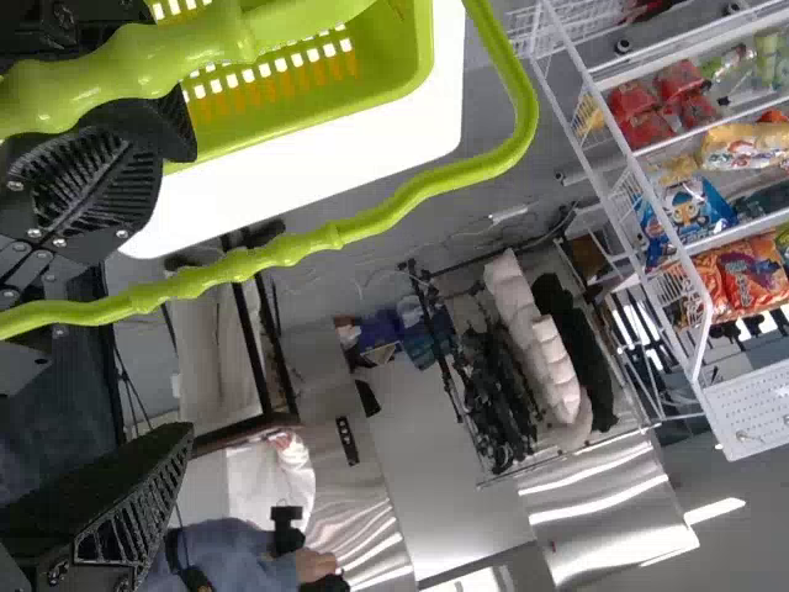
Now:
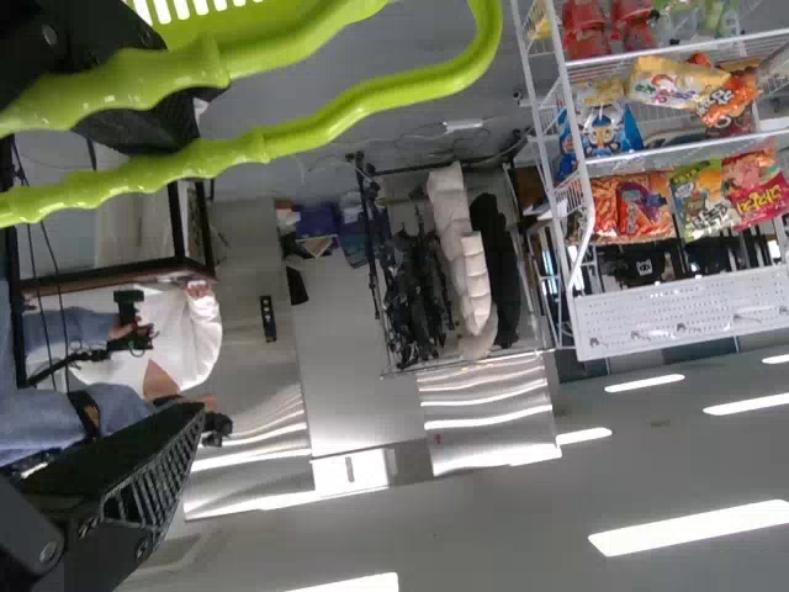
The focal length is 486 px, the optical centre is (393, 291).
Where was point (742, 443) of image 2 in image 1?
out of view
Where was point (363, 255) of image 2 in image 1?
[429, 356]
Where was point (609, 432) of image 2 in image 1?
[742, 502]
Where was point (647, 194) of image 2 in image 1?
[754, 261]
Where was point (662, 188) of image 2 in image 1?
[769, 252]
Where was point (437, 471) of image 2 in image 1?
[558, 581]
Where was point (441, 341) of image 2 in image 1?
[534, 436]
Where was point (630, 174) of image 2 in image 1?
[728, 244]
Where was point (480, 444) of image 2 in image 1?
[601, 545]
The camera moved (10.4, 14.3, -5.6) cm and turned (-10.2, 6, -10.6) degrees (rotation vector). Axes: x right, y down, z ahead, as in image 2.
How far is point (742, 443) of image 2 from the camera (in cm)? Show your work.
Match in image 1: out of view, so can't triangulate
Estimated depth ≈ 422.4 cm
